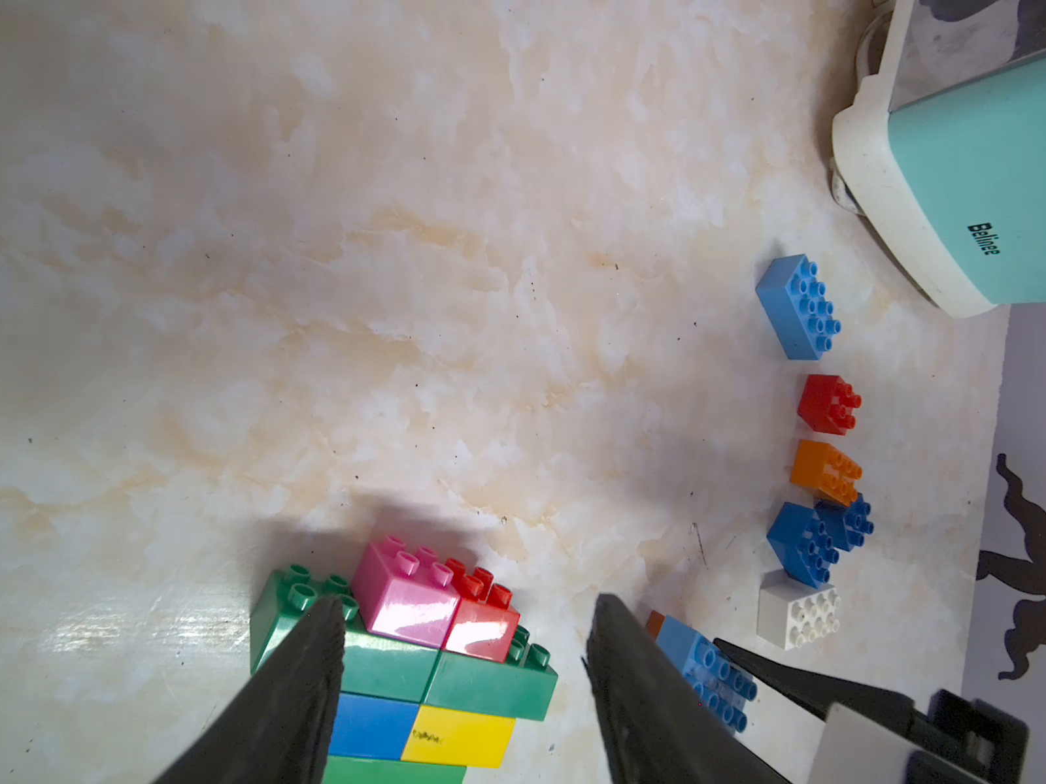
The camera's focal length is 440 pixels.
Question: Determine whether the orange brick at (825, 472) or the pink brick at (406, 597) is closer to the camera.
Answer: pink brick

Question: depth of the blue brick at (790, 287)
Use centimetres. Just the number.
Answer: 28.5

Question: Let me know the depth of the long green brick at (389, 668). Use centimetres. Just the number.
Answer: 15.5

